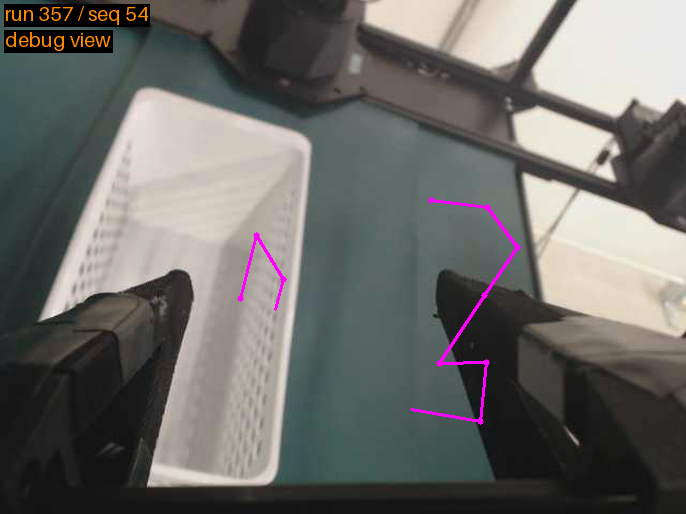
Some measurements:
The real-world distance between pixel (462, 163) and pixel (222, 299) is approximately 34.6 centimeters.
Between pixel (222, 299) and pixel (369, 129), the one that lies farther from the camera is pixel (369, 129).
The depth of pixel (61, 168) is 54.8 centimeters.
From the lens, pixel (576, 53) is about 124.8 centimeters away.
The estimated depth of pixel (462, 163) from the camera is 75.6 centimeters.
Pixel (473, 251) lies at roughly 66.8 centimeters from the camera.
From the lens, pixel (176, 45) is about 68.1 centimeters away.
